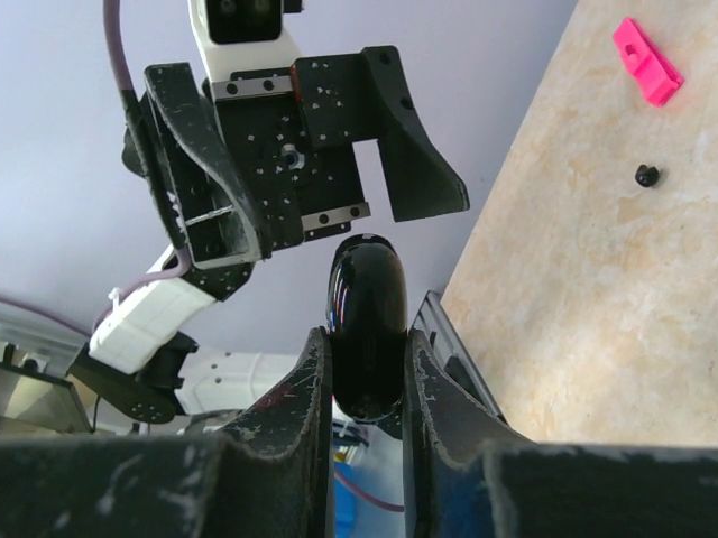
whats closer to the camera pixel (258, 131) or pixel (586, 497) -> Pixel (586, 497).
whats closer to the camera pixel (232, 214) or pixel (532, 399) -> Pixel (232, 214).
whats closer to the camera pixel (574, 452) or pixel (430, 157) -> Pixel (574, 452).
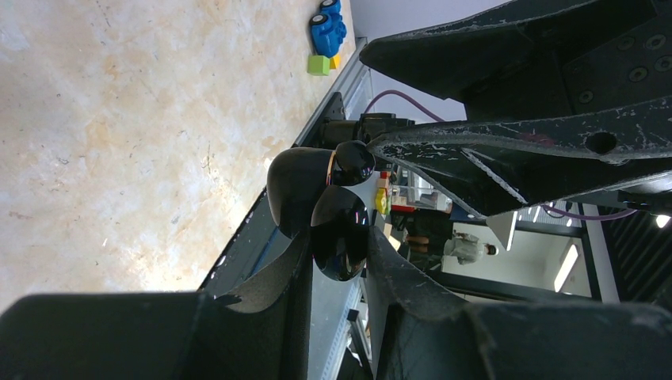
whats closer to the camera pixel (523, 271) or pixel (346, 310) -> Pixel (346, 310).
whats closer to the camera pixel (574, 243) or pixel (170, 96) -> Pixel (170, 96).
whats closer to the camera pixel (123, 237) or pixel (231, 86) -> Pixel (123, 237).
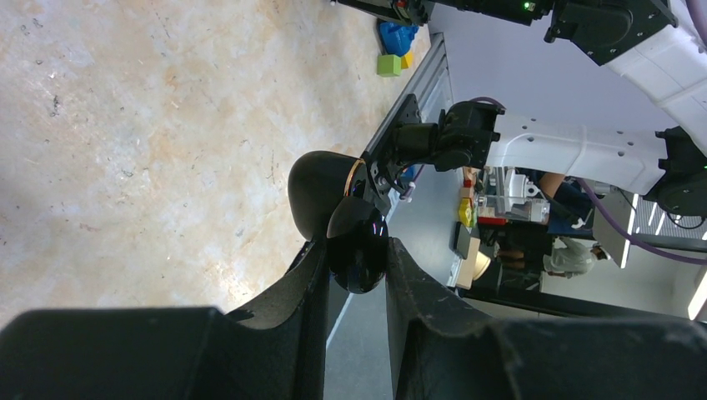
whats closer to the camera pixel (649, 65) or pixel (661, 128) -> Pixel (649, 65).
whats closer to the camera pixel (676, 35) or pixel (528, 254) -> Pixel (676, 35).
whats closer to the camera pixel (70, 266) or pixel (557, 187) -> Pixel (70, 266).
